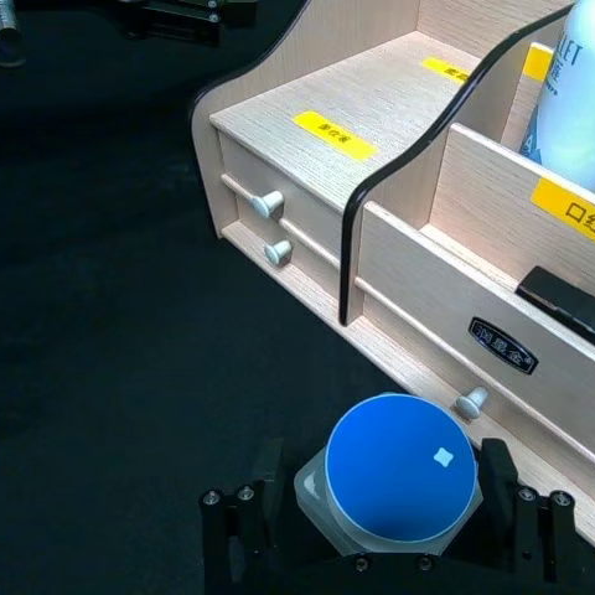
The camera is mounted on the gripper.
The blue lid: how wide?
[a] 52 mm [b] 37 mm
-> a
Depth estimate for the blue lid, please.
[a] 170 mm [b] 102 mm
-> a
